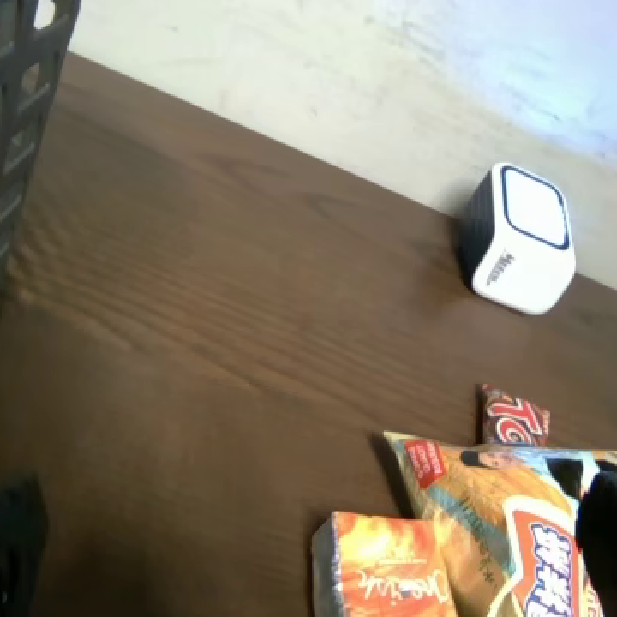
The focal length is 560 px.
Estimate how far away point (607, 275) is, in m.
0.643
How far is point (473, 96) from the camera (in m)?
0.532
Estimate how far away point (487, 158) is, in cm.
56.7
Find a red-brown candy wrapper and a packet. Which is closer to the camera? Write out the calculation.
Red-brown candy wrapper: pixel (515, 419), depth ≈ 37.0 cm
Packet: pixel (377, 564), depth ≈ 22.5 cm
Compare the depths: 22.5 < 37.0
Closer to the camera: packet
